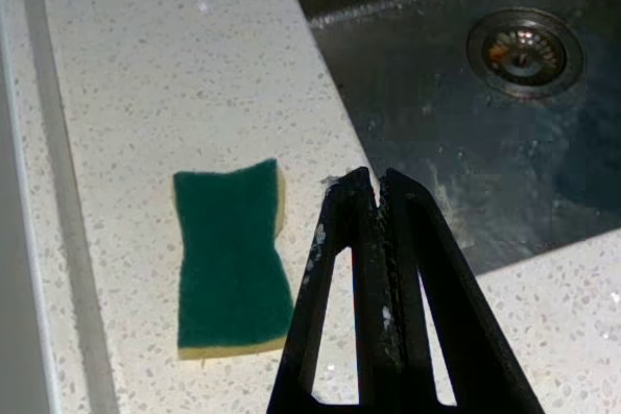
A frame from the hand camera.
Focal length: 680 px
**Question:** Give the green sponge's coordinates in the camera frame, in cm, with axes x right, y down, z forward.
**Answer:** (-4.8, -1.1, 35.1)

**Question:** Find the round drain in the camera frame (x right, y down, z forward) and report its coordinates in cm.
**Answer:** (21.3, -18.1, 70.5)

